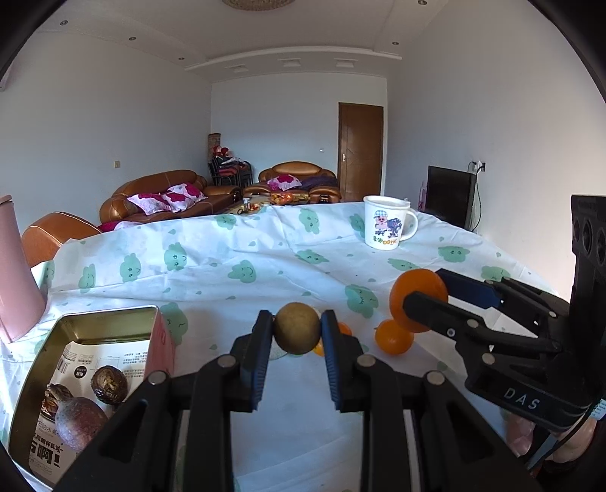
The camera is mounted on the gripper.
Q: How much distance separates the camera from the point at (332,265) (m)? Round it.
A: It's about 0.38 meters away.
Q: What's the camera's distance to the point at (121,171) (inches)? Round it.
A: About 84 inches.
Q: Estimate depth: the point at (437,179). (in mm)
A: I'd estimate 1686 millimeters.
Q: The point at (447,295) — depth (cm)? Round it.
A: 14 centimeters.
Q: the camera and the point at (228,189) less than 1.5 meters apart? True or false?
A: false
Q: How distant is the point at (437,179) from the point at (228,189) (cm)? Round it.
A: That's roughly 299 centimeters.
